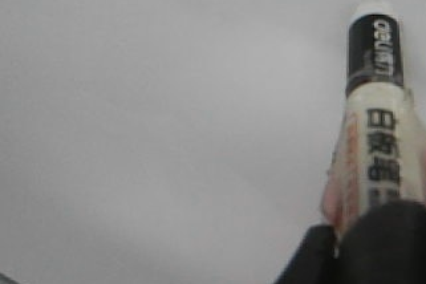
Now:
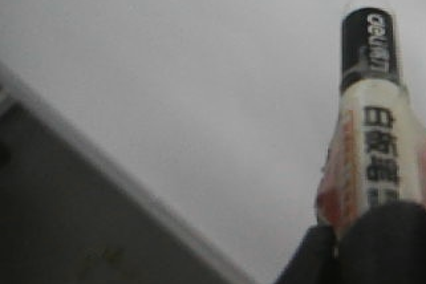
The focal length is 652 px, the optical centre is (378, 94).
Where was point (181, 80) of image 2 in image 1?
[61, 172]
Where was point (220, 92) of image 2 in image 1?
[101, 174]
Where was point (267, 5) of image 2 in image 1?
[121, 75]
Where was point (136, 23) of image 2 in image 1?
[4, 125]
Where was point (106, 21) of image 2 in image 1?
out of view
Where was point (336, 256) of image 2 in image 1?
on the gripper
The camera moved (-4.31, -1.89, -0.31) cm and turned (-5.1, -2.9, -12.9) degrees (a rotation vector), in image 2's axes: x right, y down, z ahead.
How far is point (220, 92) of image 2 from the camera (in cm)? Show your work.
In image 1: (101, 174)
Lens distortion: small
With the camera's turn undone = (101, 174) rotated by (5.1, 2.9, 12.9) degrees = (136, 56)
Shift in x = 136 - 220 = -84 px
Pixels from centre = 136 - 378 = -242 px
Depth = (focal length * move right - pixels from centre * move ahead) / shift = (652 * (-4.31) - (-242) * (-0.31)) / (-84) = (-2810.12 - 75.02) / (-84) = -2885.14 / (-84) = 34.3 cm
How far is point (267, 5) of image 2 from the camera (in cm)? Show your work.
In image 1: (121, 75)
Lens distortion: small
With the camera's turn undone = (121, 75) rotated by (5.1, 2.9, 12.9) degrees = (173, -35)
Shift in x = 173 - 267 = -94 px
Pixels from centre = 173 - 378 = -205 px
Depth = (focal length * move right - pixels from centre * move ahead) / shift = (652 * (-4.31) - (-205) * (-0.31)) / (-94) = (-2810.12 - 63.55) / (-94) = -2873.67 / (-94) = 30.6 cm
